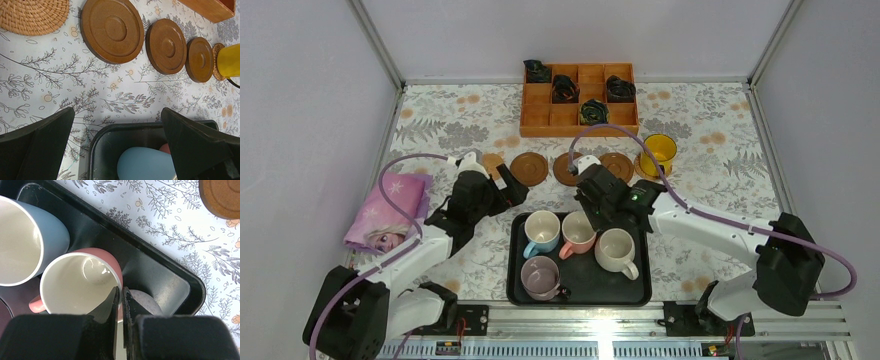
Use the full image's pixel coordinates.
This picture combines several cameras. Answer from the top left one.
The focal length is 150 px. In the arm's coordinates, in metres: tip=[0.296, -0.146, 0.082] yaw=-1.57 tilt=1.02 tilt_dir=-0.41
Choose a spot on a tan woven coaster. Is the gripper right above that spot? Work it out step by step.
Tan woven coaster: pixel (33, 15)
Where the gripper would land: (90, 105)
Offset right in the image ≈ -0.073 m
Offset up in the image ≈ 0.108 m
Image right, in the arm's axes = (cos(yaw), sin(yaw)) = (cos(-1.57), sin(-1.57)) = (0.001, -1.000)
Image up, in the arm's axes = (-sin(yaw), cos(yaw)) = (1.000, 0.001)
Move = offset right · image right + offset up · image up = -0.073 · (0.001, -1.000) + 0.108 · (1.000, 0.001) = (0.108, 0.073) m
Target = tip + move = (0.296, -0.146) + (0.108, 0.073) = (0.404, -0.073) m
Length of the move = √(0.108² + 0.073²) = 0.130 m
Lined up (within 0.02 m)? 0.130 ≥ 0.02, so no
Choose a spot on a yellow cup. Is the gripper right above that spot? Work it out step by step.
Yellow cup: pixel (228, 60)
Where the gripper would land: (90, 105)
Offset right in the image ≈ 0.347 m
Offset up in the image ≈ 0.103 m
Image right, in the arm's axes = (cos(yaw), sin(yaw)) = (cos(-1.57), sin(-1.57)) = (0.001, -1.000)
Image up, in the arm's axes = (-sin(yaw), cos(yaw)) = (1.000, 0.001)
Move = offset right · image right + offset up · image up = 0.347 · (0.001, -1.000) + 0.103 · (1.000, 0.001) = (0.103, -0.347) m
Target = tip + move = (0.296, -0.146) + (0.103, -0.347) = (0.399, -0.493) m
Length of the move = √(0.103² + (-0.347)²) = 0.362 m
Lined up (within 0.02 m)? 0.362 ≥ 0.02, so no
